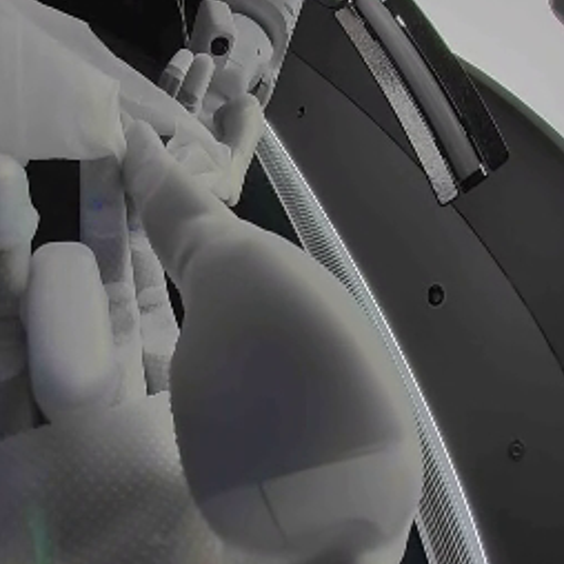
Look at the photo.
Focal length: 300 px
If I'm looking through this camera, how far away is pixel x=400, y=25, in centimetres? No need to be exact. Approximately 47cm
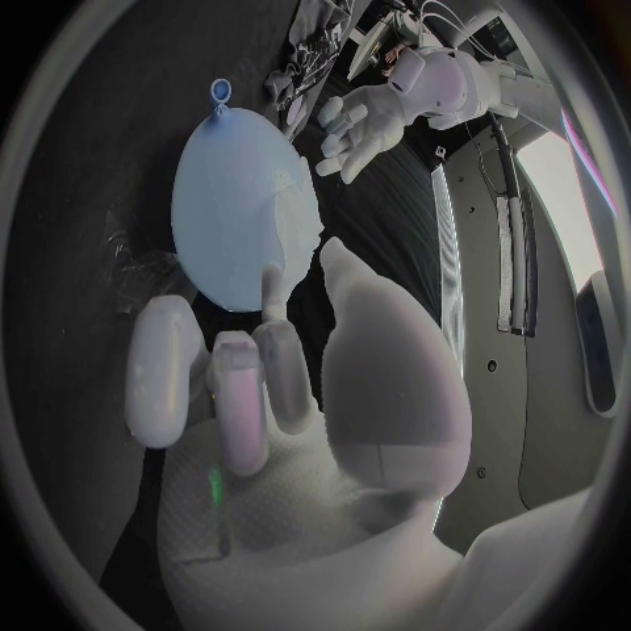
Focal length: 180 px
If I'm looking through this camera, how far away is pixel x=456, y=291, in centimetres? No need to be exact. Approximately 134cm
